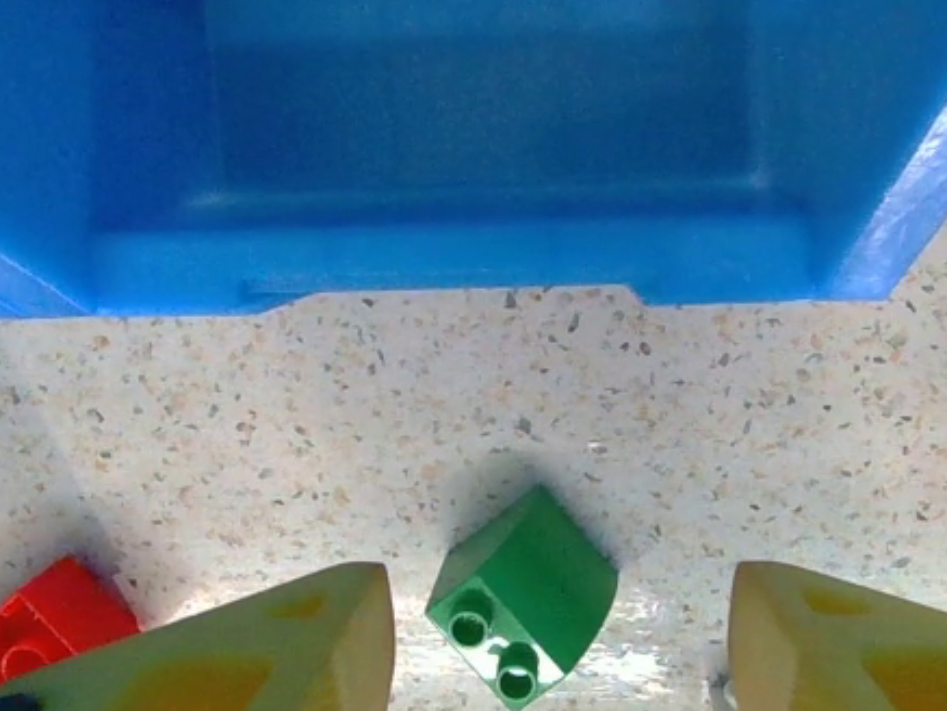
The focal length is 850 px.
Operator: Sideways adjustment for the tray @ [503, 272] in cm? Roughly is fine.
Robot: 1 cm to the left
Operator: Is the tray still farther away than 2.8 cm along the line the tool tip is pointing? Write 1 for yes and 0 for no.
Robot: 1
